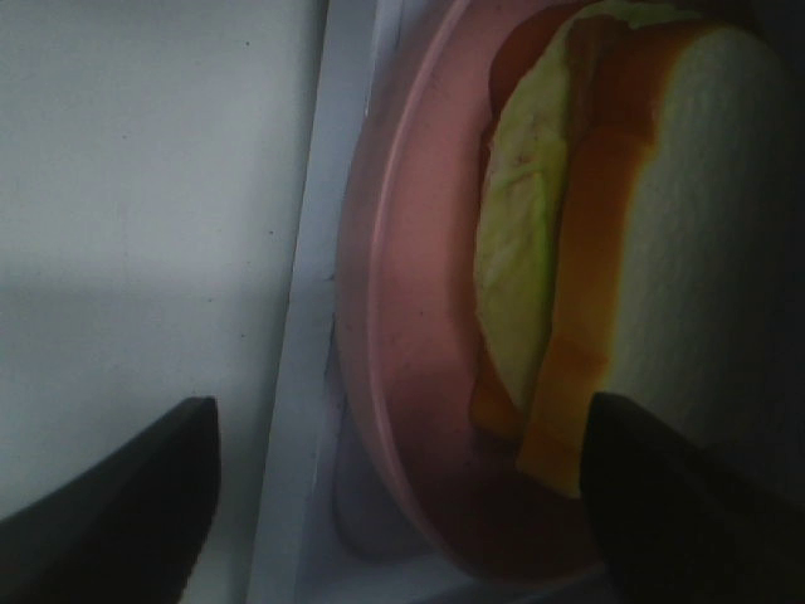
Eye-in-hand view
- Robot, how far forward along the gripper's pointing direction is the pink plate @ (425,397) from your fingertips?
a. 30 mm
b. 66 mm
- b
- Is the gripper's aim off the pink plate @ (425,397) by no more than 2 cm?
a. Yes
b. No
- b
